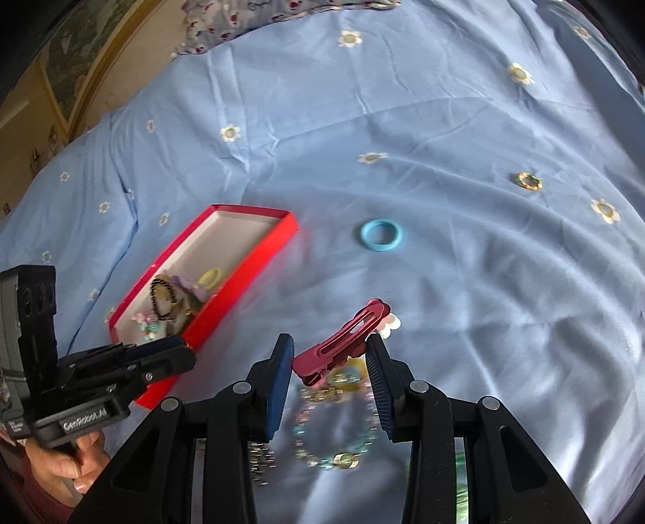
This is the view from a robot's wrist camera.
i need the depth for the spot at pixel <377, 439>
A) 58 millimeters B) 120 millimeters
B) 120 millimeters
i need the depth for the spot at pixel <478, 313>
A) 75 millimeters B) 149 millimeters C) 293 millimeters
B) 149 millimeters
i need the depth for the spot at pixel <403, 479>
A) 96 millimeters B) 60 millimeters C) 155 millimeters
A) 96 millimeters
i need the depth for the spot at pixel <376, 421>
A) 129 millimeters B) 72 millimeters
A) 129 millimeters
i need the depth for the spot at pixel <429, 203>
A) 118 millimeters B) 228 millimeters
B) 228 millimeters
